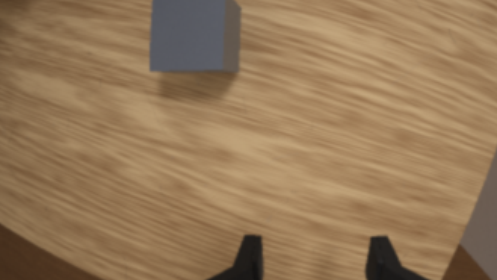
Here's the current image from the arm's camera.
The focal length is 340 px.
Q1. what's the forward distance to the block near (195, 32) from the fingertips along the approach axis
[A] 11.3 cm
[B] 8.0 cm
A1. B

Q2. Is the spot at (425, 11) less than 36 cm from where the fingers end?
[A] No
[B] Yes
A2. B

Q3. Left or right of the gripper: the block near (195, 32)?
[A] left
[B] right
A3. A

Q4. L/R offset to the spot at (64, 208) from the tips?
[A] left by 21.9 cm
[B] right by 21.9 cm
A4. A

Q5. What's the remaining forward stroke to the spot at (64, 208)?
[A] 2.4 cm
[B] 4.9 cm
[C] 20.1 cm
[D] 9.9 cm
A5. D

